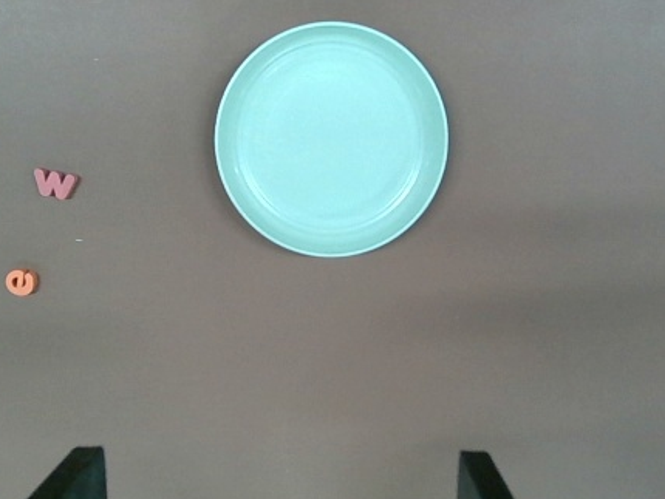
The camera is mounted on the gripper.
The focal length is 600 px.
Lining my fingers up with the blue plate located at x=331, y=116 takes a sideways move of 1.8 cm right.
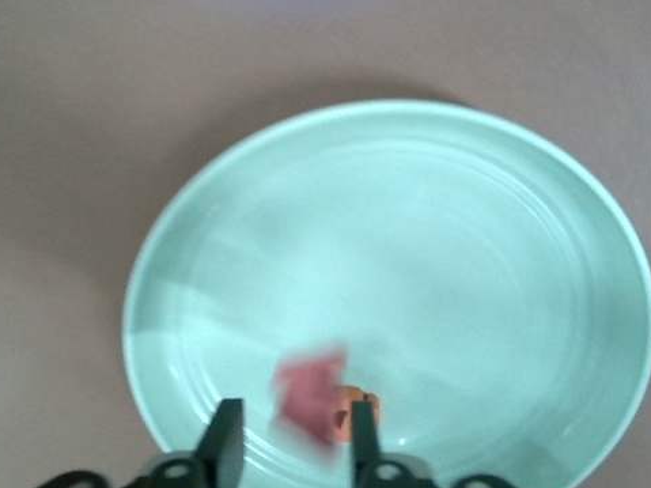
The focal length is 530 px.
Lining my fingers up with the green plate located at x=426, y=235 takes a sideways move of 4.6 cm right.
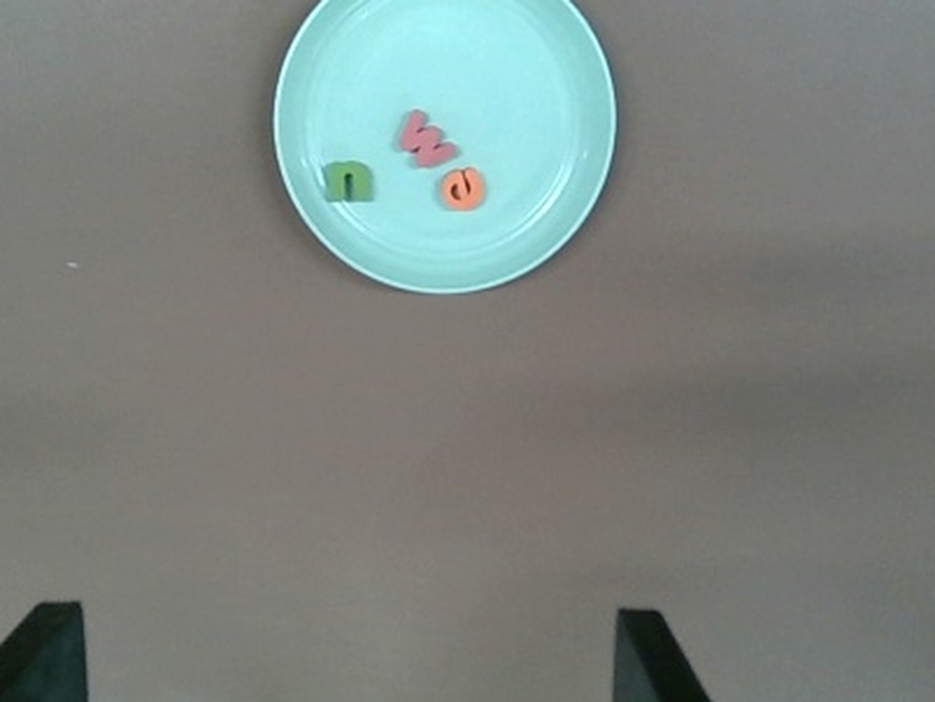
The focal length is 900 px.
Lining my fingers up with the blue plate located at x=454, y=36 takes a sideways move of 3.6 cm right.
